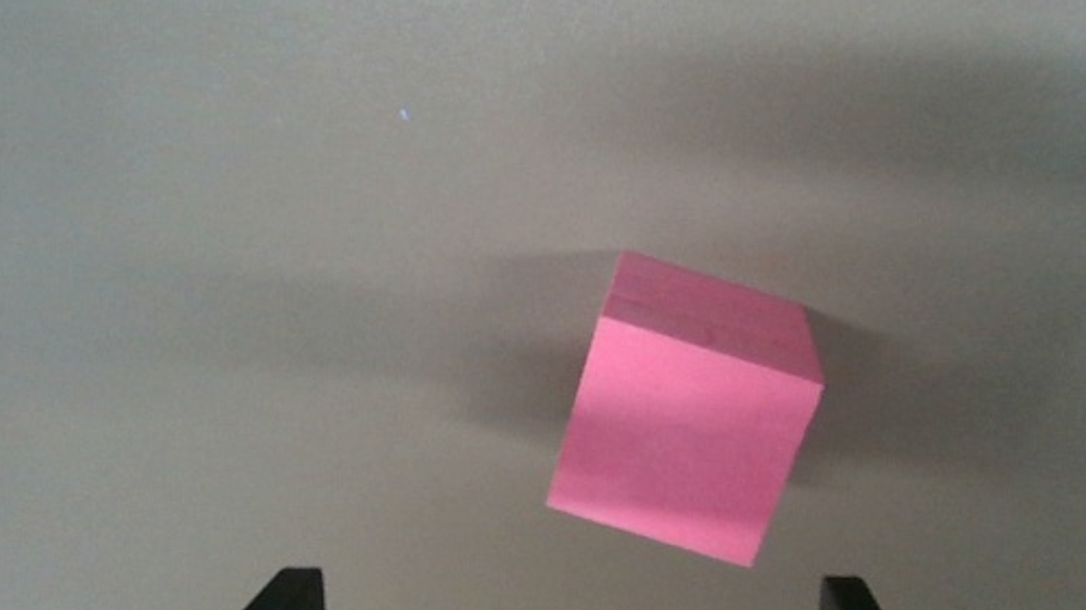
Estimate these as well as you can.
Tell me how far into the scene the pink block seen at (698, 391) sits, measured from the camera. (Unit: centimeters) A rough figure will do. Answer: 22 centimeters.
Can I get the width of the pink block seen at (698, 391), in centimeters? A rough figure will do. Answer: 6 centimeters.
